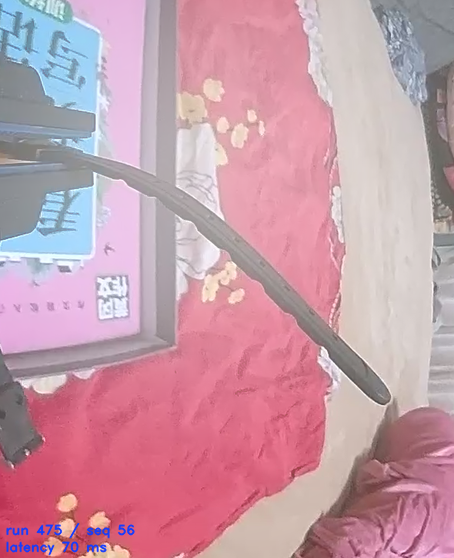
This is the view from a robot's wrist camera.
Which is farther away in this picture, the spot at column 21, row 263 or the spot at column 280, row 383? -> The spot at column 280, row 383
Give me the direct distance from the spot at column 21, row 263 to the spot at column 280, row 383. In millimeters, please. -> 364 mm
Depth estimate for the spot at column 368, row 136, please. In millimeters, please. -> 934 mm
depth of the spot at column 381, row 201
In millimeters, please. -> 1016 mm
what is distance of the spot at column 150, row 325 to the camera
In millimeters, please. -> 355 mm
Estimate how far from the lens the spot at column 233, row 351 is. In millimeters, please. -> 476 mm
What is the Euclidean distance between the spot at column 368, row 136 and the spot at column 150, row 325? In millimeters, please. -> 752 mm
